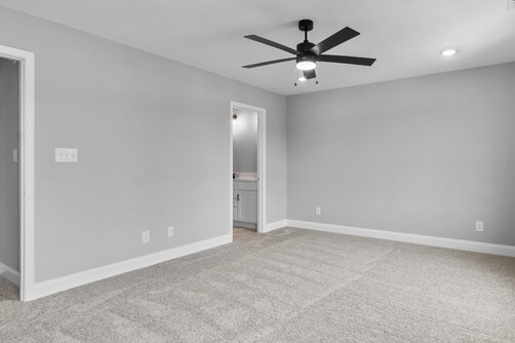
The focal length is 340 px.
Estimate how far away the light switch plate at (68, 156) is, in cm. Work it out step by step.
Edges: (54, 155), (78, 155)
Real size ~ 21.9 cm
Size in the image = 78 - 54 = 24 px
Distance = focal length * real size / size in the image = 340 * 21.9 / 24 = 310.2 cm
